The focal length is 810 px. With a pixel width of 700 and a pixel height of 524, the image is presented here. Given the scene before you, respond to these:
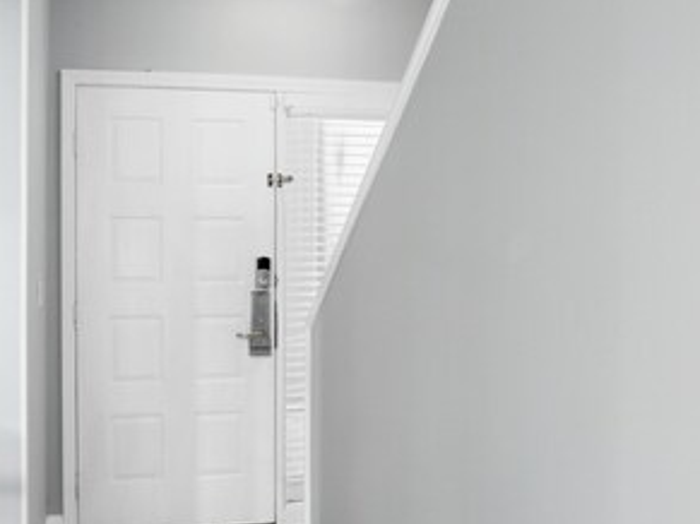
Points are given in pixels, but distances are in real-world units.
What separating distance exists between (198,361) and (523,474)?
95.5 inches

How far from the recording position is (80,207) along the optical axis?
11.0 feet

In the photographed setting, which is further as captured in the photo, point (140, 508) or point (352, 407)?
point (140, 508)

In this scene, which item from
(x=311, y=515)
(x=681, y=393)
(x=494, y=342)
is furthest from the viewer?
(x=311, y=515)

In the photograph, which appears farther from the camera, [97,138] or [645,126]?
[97,138]

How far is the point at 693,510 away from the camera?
93cm

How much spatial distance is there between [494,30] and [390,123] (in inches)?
17.6

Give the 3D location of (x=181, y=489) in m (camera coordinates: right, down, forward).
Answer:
(-0.75, 1.01, 3.50)

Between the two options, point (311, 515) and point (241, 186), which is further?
point (241, 186)

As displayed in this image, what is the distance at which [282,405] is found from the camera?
364cm

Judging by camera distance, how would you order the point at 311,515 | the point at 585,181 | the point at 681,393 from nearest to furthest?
the point at 681,393
the point at 585,181
the point at 311,515

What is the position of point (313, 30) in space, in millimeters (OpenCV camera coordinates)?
(-177, -1056, 3704)

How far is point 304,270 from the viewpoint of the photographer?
3670mm

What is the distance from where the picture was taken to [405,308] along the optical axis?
172 centimetres

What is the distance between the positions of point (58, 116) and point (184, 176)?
1.93ft

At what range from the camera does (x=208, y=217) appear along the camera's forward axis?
3.50 metres

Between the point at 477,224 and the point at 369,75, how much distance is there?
2519 millimetres

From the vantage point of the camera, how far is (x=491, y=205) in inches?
54.1

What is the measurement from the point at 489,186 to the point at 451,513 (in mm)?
609

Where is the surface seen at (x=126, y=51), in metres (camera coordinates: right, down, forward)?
(-0.98, -0.91, 3.42)

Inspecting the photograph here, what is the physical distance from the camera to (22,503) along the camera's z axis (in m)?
2.25

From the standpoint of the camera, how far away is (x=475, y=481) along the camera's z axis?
1.43 metres

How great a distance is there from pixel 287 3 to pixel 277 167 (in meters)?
0.75
